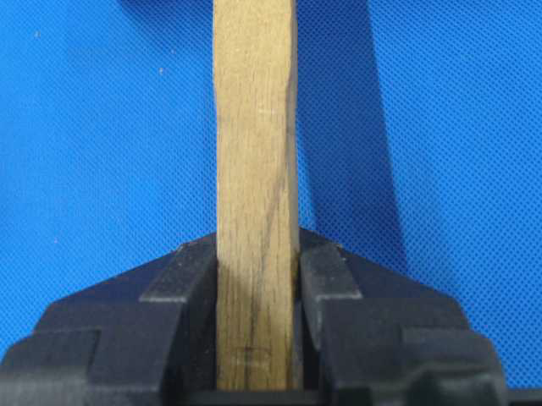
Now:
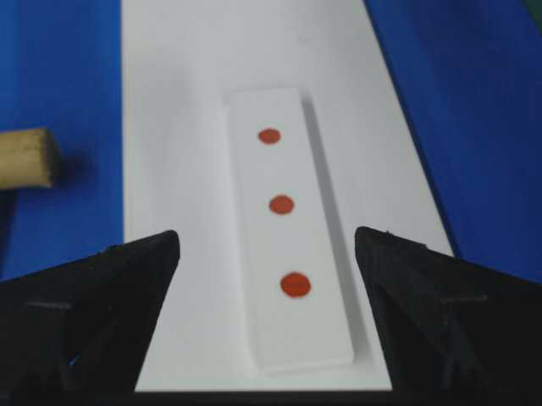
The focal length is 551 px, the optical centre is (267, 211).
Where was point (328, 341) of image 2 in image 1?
out of view
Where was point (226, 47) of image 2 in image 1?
out of view
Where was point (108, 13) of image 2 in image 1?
out of view
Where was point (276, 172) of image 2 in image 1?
out of view
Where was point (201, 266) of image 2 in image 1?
out of view
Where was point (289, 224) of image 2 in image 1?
out of view
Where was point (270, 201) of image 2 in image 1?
out of view
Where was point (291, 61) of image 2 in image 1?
out of view
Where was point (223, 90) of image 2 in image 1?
out of view
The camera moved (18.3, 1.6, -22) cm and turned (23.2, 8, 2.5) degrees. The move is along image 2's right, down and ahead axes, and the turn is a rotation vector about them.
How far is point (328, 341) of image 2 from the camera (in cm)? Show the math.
Match in image 1: out of view, so can't triangulate
Depth by eye ≈ 33.1 cm
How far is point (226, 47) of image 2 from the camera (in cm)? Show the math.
Match in image 1: out of view, so can't triangulate
Depth by eye ≈ 48.6 cm
